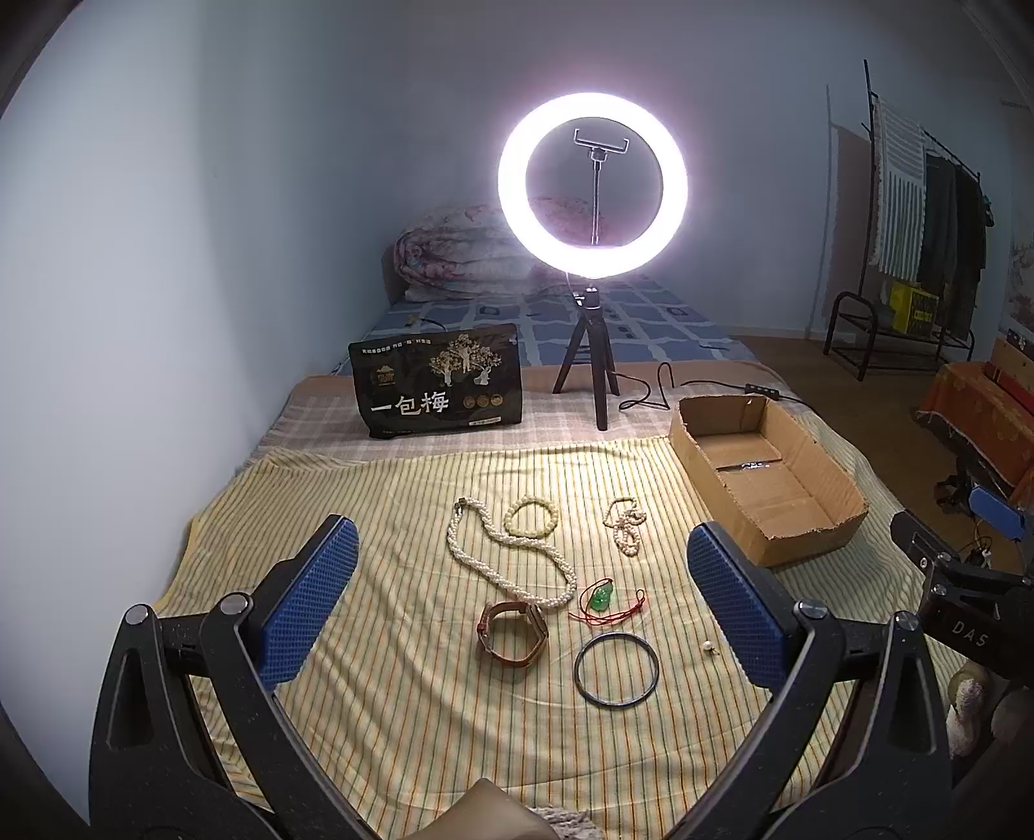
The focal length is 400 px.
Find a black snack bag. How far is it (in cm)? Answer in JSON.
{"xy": [437, 382], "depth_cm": 54.0}
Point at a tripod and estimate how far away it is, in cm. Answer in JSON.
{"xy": [599, 361], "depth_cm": 56.5}
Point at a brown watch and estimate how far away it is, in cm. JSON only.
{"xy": [512, 634], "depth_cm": 29.8}
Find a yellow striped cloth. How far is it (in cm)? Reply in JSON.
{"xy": [401, 698], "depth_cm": 24.2}
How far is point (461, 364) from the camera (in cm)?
53.6
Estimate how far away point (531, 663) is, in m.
0.273
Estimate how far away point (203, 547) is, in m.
0.340
